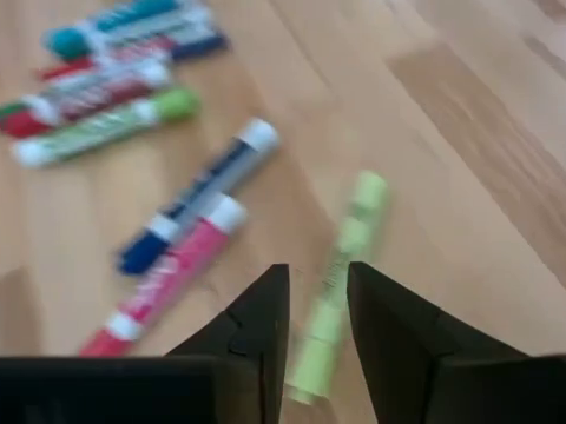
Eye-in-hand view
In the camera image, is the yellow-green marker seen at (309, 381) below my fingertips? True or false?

True.

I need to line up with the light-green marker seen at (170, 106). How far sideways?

8.9 centimetres left, roughly.

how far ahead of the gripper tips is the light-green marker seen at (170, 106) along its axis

16.8 centimetres or so.

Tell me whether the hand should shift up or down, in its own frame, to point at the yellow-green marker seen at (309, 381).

Shift down.

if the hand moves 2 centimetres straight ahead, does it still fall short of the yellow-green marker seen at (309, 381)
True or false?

true

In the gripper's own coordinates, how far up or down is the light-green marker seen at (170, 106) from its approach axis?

It's 3.7 centimetres up.

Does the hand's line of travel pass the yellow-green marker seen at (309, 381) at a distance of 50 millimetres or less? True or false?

false

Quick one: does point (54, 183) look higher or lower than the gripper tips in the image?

Point (54, 183) is higher in the image.

